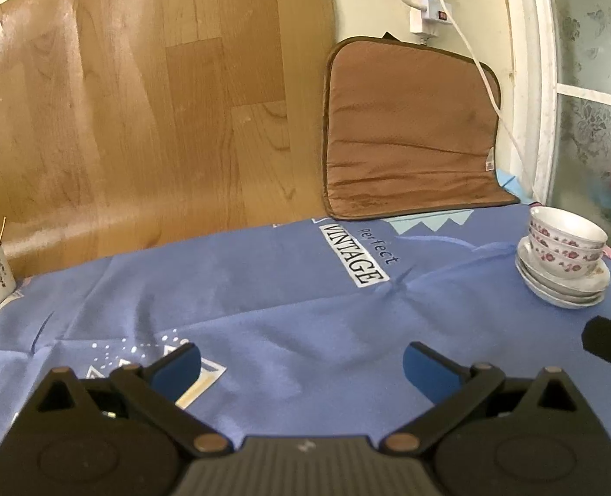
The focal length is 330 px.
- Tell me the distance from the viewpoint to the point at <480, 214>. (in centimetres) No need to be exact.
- 45 cm
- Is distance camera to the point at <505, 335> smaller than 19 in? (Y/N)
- Y
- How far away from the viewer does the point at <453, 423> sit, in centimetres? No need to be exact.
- 6 cm
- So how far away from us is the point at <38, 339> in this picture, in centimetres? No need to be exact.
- 26 cm
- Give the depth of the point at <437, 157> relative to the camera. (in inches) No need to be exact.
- 21 in
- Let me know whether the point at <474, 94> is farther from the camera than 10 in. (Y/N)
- Y
